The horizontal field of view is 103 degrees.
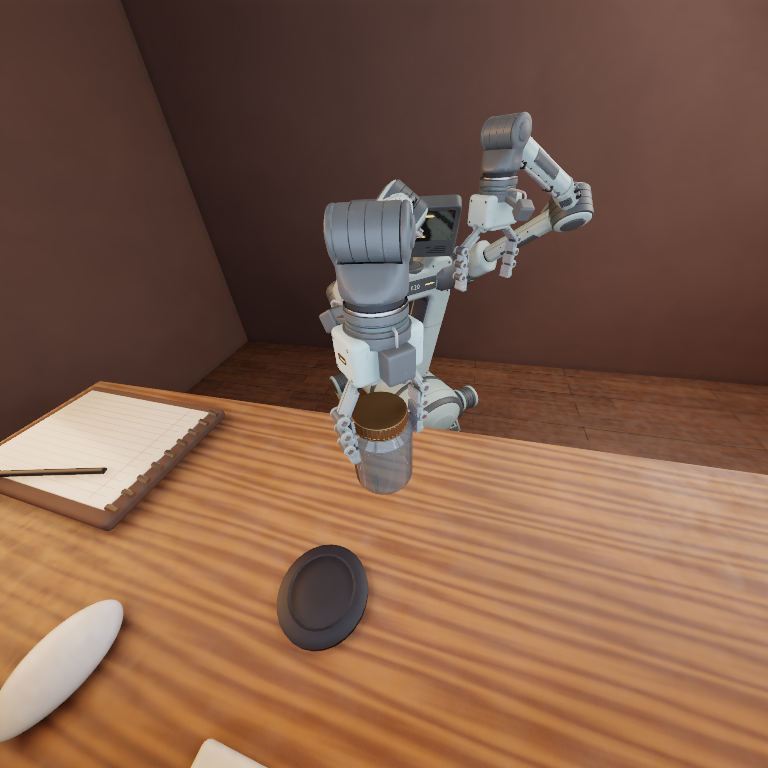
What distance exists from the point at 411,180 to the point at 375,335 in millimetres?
1818

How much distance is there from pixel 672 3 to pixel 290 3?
159.4cm

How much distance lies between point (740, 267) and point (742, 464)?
1013 millimetres

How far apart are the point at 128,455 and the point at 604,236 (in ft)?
7.337

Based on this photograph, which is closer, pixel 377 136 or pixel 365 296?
pixel 365 296

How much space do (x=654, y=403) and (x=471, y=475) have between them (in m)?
1.881

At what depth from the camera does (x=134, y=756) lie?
0.351 m

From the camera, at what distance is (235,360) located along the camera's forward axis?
249.7 cm

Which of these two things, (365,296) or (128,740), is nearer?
(365,296)

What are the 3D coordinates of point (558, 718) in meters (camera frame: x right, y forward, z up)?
(0.205, 0.356, -0.394)

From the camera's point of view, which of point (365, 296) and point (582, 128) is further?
point (582, 128)

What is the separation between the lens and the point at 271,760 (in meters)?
0.343

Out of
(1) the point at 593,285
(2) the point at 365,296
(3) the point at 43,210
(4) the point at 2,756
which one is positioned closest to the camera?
(2) the point at 365,296

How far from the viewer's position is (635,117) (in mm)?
1355

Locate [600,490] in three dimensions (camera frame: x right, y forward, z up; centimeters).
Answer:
(41.7, 58.2, -20.5)

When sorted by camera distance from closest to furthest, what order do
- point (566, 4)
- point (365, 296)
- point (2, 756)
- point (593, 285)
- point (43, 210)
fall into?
point (365, 296)
point (2, 756)
point (566, 4)
point (43, 210)
point (593, 285)

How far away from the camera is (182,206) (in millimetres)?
2003

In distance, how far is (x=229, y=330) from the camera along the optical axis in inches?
99.46

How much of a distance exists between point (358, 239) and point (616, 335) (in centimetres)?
228.0

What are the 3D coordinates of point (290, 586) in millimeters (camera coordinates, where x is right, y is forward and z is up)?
(-144, 466, -312)

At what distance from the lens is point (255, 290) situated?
2.413 metres

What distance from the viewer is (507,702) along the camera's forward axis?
0.368m

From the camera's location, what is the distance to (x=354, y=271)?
0.839 ft
